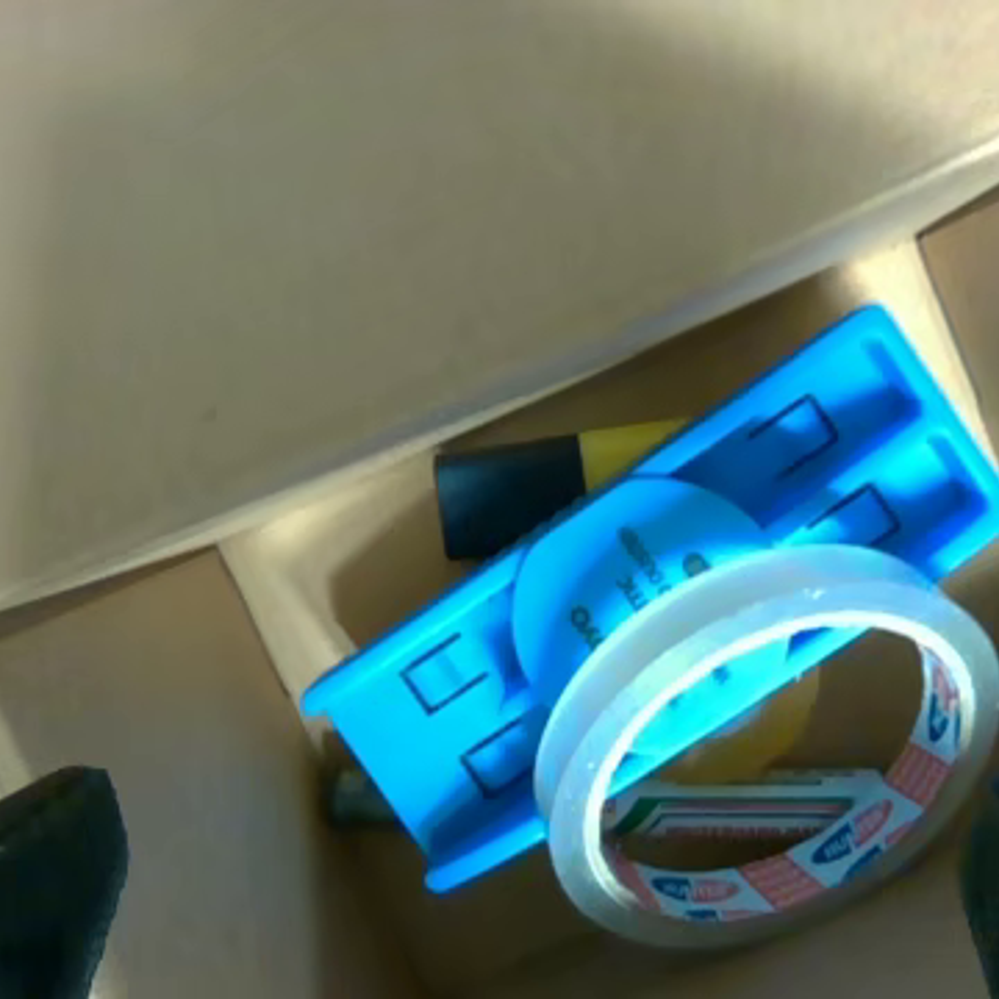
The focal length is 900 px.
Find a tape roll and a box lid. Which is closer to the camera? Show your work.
Tape roll: at (789, 592), depth ≈ 15.2 cm
Box lid: at (223, 237), depth ≈ 12.3 cm
Comparison: 12.3 < 15.2
Closer to the camera: box lid
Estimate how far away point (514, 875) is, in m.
0.227
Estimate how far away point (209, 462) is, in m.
0.122
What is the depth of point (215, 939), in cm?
15.7
